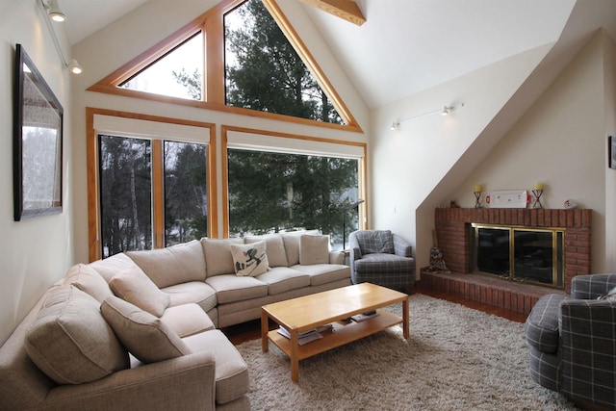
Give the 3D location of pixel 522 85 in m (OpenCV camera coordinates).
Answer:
(2.33, -1.31, 3.25)

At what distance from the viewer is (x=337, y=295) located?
275 centimetres

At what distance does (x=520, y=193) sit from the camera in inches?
148

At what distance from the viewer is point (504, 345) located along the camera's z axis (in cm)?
254

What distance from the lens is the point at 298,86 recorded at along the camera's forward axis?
448 centimetres

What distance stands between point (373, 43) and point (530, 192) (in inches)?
110

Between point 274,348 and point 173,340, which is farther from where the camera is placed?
point 274,348

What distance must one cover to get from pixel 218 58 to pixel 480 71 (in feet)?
10.5

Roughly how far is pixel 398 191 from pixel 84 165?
13.0 ft

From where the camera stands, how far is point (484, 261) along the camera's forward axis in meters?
4.19

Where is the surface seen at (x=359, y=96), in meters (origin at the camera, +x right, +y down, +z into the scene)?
(0.85, -1.81, 4.97)

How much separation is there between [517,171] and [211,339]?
4.01 metres

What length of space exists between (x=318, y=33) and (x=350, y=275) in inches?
142

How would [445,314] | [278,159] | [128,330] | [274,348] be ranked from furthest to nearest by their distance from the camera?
[278,159] → [445,314] → [274,348] → [128,330]

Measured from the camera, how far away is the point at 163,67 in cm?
346

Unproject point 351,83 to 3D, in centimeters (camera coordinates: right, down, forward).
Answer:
(71, -199, 488)

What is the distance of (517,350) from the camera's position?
2.44 m

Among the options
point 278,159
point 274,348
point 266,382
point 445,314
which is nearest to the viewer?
point 266,382

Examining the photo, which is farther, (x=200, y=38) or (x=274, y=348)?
(x=200, y=38)

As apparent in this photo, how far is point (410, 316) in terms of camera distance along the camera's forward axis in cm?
321

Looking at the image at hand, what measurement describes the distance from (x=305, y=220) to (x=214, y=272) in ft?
5.48

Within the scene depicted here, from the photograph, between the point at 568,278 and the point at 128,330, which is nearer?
the point at 128,330

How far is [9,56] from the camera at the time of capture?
1.41 m
